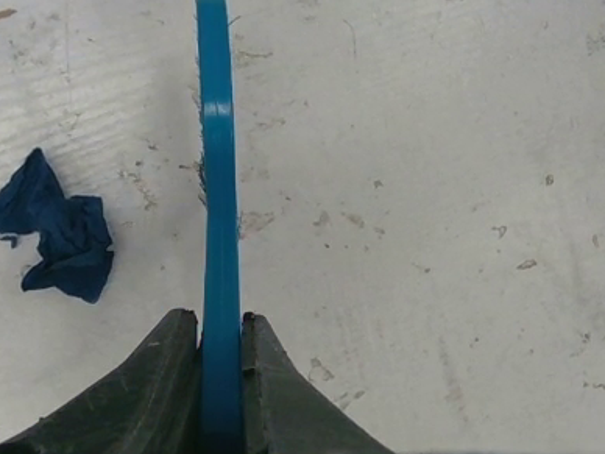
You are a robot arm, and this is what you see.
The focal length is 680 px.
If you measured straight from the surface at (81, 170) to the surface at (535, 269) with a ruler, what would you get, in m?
I'd say 0.232m.
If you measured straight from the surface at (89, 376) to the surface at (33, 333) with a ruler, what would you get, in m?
I'd say 0.032m.
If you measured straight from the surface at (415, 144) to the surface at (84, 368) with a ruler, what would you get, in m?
I'd say 0.189m.
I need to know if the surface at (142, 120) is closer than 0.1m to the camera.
No.
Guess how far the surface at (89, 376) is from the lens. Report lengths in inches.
That's 11.6in.
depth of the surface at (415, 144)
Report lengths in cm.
Approximately 33.6cm.
